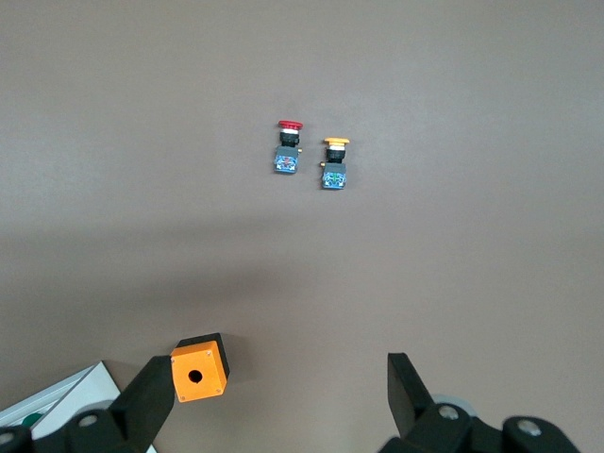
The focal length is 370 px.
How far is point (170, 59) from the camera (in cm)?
55.5
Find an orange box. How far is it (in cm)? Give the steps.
Position in the image: (200, 367)
Opposite edges: (194, 338), (205, 397)
Size in pixels = sqrt((205 - 194)**2 + (397 - 338)**2) = 60 px
Actual size ~ 9.5 cm
Depth = focal length * actual size / size in pixels = 370 * 9.5 / 60 = 58.6 cm
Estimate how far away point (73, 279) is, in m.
0.605
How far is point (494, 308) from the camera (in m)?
0.620
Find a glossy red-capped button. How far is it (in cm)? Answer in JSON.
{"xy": [288, 125], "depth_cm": 54.5}
